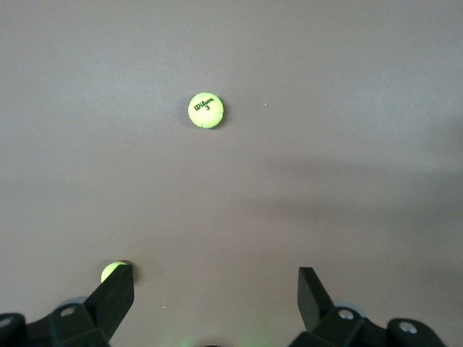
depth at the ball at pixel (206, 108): 53.1 centimeters
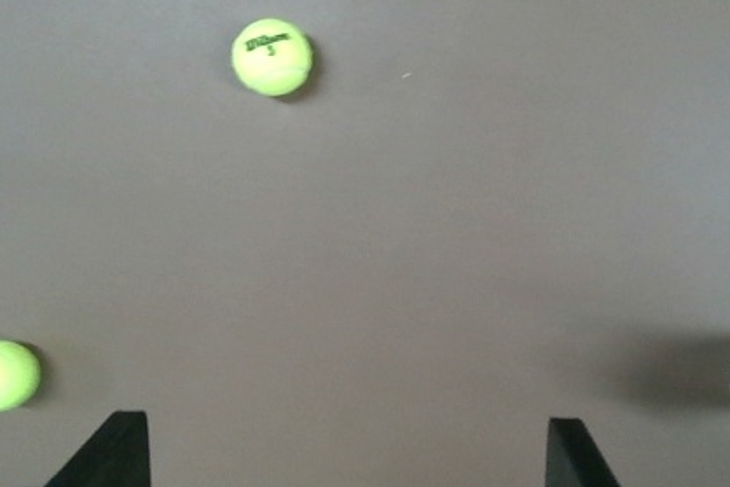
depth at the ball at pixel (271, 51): 59.2 centimeters
